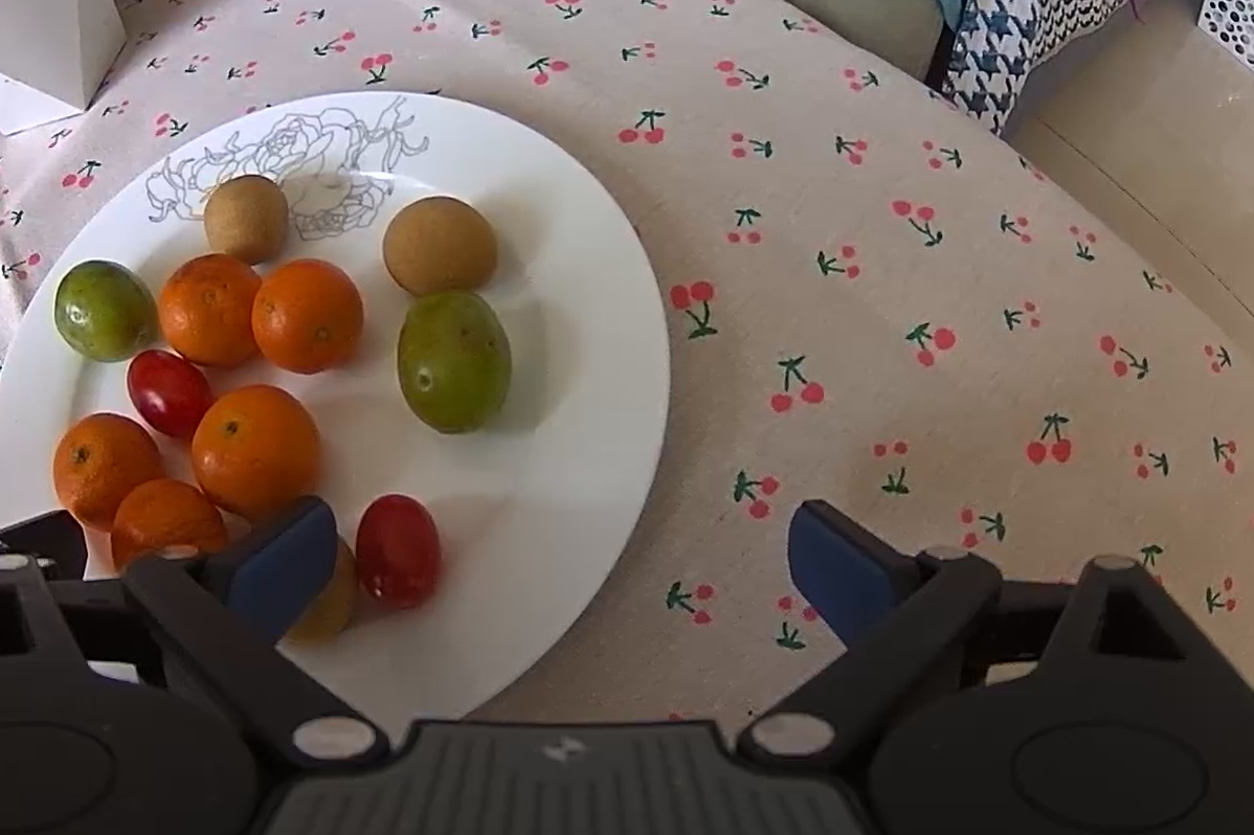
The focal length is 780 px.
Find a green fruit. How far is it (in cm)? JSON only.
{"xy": [453, 342], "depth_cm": 17.6}
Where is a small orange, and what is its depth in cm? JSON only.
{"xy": [208, 295], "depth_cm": 19.1}
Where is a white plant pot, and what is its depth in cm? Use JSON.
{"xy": [35, 40], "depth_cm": 25.5}
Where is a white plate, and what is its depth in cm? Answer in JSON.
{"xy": [534, 502], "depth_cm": 17.5}
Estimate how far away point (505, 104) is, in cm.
25.6
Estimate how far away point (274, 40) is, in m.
0.30
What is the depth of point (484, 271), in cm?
20.1
